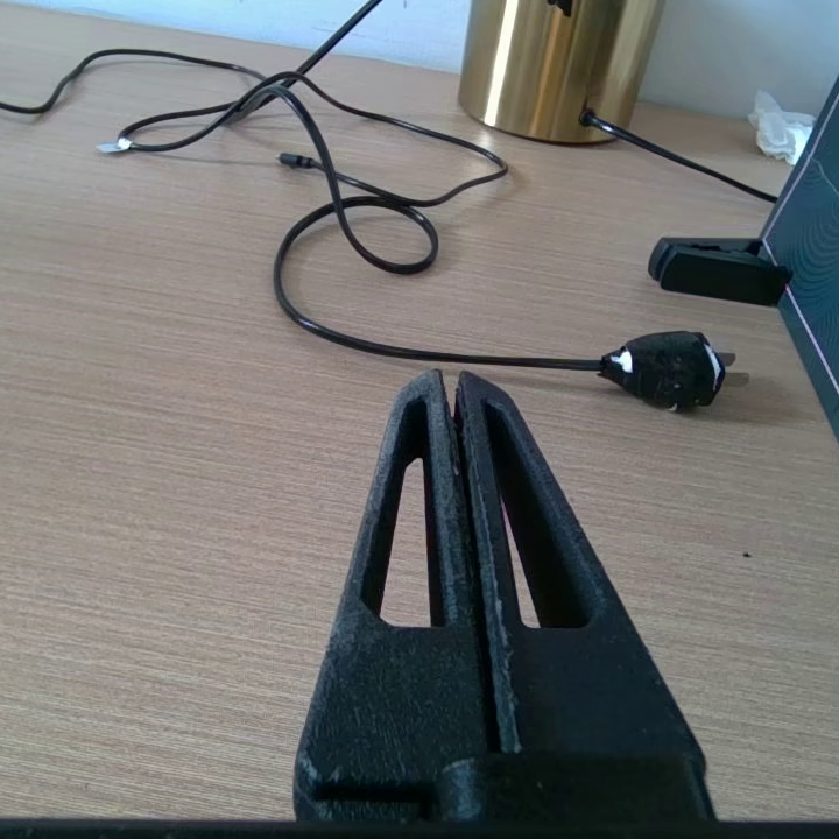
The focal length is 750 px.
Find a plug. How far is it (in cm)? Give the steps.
Location: (667, 365)
Edge pixels: (608, 379), (729, 364)
Apparent size = sqrt((729 - 608)**2 + (379 - 364)**2) = 122 px
Actual size ~ 5.0 cm
Distance from the camera = focal length * actual size / apparent size = 750 * 5.0 / 122 = 30.7 cm
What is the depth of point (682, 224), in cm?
44.7
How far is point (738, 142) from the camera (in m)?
0.56
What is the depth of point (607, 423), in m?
0.30
